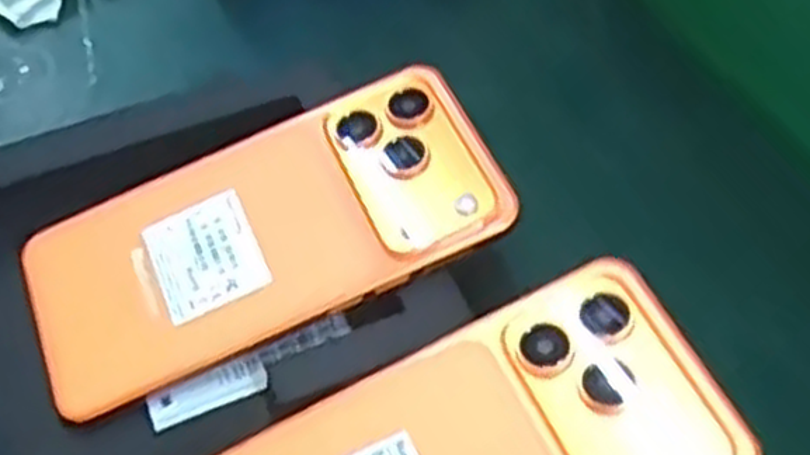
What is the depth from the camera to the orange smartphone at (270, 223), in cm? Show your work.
Edges: (39, 347), (488, 147)
Actual span across the line of sight ≈ 16.9 cm
Span in pixels = √((488 - 39)² + (347 - 147)²) = 492 px
Focal length ≈ 1020 px
Distance = focal length × actual span / span in pixels = 1020 × 16.9 / 492 = 35.0 cm
